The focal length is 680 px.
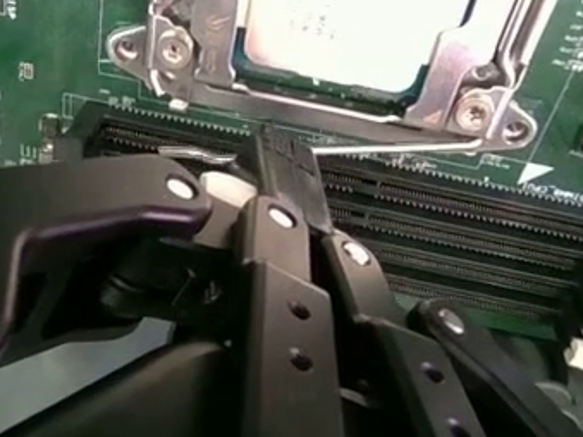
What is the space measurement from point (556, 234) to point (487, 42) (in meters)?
0.059

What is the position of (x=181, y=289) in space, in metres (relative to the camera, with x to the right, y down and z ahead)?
(-0.018, 0.012, 0.111)

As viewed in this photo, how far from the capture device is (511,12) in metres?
0.145

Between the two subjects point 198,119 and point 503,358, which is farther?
point 198,119

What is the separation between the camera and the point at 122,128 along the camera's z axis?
166 millimetres

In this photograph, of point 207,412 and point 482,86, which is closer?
point 207,412

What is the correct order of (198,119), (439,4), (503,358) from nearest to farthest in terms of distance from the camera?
(503,358), (439,4), (198,119)

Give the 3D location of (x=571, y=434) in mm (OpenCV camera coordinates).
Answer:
(40, 31, 103)

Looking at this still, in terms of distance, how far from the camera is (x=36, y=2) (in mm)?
154

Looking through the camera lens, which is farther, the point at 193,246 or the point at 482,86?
the point at 482,86

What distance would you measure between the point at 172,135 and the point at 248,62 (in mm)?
28

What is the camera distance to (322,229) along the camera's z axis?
130 mm

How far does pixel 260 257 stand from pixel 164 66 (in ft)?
0.231

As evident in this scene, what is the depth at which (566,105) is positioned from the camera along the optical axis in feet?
0.533

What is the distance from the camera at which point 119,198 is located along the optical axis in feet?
0.328

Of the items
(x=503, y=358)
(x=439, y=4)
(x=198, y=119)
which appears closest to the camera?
(x=503, y=358)

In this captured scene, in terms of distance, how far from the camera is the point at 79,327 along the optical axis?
0.341 feet

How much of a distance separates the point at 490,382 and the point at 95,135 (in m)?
0.105

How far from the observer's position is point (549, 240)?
18.0 cm

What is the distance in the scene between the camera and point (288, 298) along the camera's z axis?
9.6 centimetres

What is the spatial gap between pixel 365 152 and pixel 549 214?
0.157 ft

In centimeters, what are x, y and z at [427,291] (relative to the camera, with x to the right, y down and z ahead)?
(3.7, 2.0, 19.2)
